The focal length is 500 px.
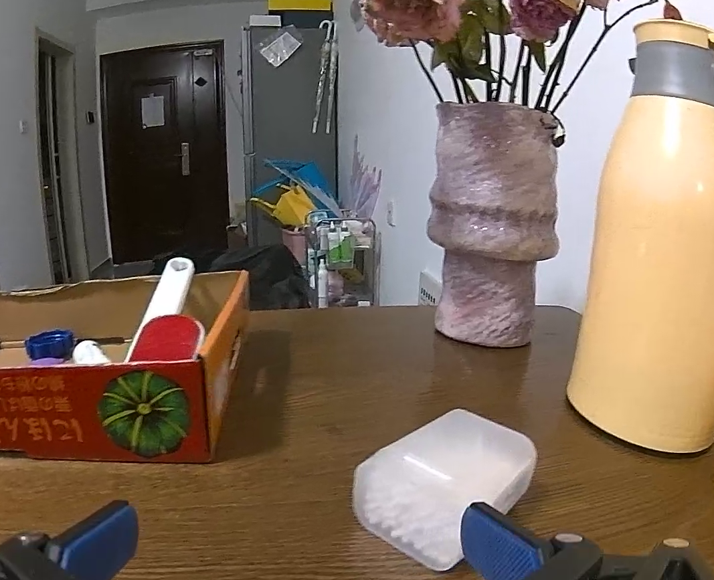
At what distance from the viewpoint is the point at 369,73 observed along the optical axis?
6.831ft

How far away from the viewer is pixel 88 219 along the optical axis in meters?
3.832

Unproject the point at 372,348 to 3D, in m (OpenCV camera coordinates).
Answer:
(0.015, 0.056, 0.479)

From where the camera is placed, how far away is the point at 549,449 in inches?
12.25

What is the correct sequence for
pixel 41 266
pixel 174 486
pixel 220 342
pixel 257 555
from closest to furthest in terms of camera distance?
1. pixel 257 555
2. pixel 174 486
3. pixel 220 342
4. pixel 41 266

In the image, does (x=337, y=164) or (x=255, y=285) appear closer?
(x=255, y=285)

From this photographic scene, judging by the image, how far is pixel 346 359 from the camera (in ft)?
1.469

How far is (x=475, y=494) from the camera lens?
206 millimetres

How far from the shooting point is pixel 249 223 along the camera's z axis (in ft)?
9.926

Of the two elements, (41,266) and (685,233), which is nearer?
(685,233)

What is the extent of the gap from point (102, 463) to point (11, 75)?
320.1 cm

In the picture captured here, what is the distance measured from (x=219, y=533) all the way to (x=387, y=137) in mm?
1797

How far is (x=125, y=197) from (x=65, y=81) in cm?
132.6

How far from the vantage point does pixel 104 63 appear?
3.933 m

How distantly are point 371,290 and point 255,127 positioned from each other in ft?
4.479

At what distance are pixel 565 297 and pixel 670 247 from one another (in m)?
0.547

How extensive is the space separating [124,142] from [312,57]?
234.3cm

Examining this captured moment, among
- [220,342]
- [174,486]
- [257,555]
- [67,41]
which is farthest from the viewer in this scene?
[67,41]

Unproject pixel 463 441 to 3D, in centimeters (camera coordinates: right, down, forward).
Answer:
(5.6, 7.6, 24.5)

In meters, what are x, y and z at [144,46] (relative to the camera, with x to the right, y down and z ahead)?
(-1.866, -2.388, 3.981)

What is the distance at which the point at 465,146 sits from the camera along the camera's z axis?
44.8 centimetres

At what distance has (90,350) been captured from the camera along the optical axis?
38.5 cm

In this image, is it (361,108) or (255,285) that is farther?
(361,108)
